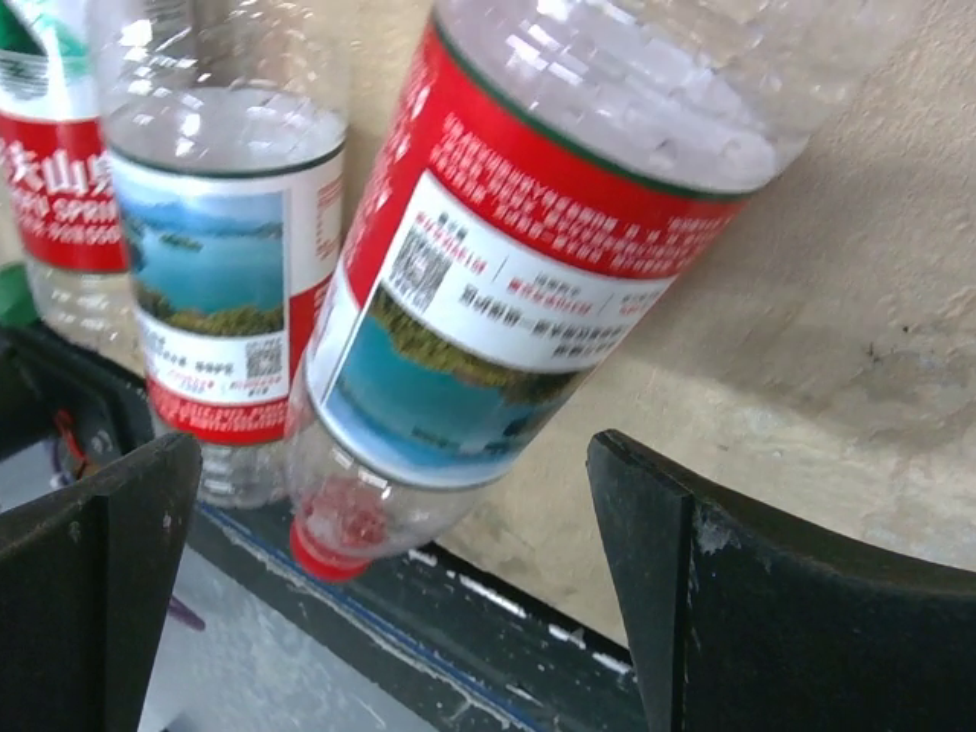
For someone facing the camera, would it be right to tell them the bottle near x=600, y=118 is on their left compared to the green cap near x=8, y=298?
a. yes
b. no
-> a
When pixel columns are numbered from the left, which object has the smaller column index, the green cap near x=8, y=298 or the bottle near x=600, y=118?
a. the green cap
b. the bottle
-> a
